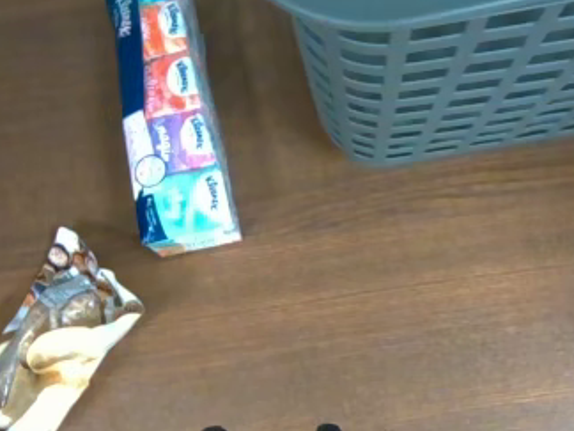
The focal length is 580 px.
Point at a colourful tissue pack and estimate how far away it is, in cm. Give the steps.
Pixel: (170, 130)
Opposite edges: (123, 112), (209, 95)
Apparent span = sqrt((209 - 123)**2 + (112 - 95)**2) = 88 px
True span ~ 7.2 cm
Depth = focal length * true span / apparent span = 580 * 7.2 / 88 = 47.5 cm
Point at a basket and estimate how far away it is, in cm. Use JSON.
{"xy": [489, 41], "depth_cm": 28.6}
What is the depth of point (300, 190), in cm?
50.9
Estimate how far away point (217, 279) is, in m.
0.494
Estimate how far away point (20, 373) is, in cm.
44.3
